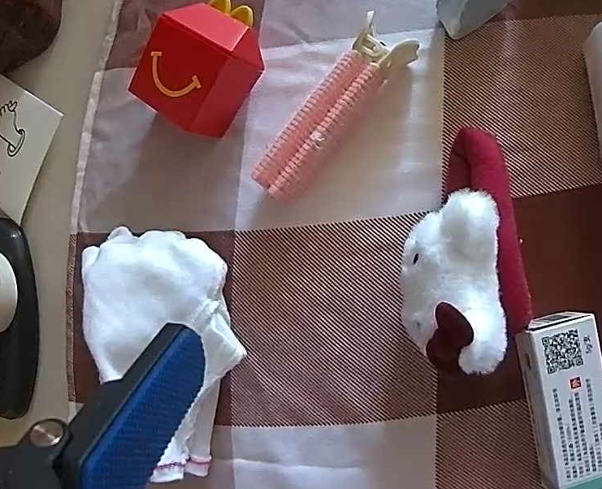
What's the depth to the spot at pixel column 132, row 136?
Looks like 28.0 cm.
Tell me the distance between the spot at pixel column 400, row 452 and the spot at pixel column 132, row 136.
Looks like 22.6 cm.
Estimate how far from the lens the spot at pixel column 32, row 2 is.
Its depth is about 26.9 cm.
